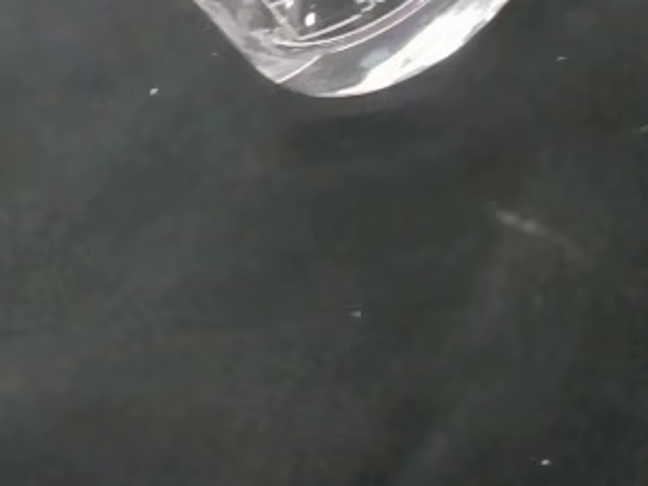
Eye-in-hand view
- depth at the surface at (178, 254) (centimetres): 23.2
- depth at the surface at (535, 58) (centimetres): 20.9
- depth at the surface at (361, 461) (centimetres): 18.2
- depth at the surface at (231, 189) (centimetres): 23.4
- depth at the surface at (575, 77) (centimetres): 20.2
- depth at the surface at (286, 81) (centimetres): 23.3
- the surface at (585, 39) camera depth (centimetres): 20.5
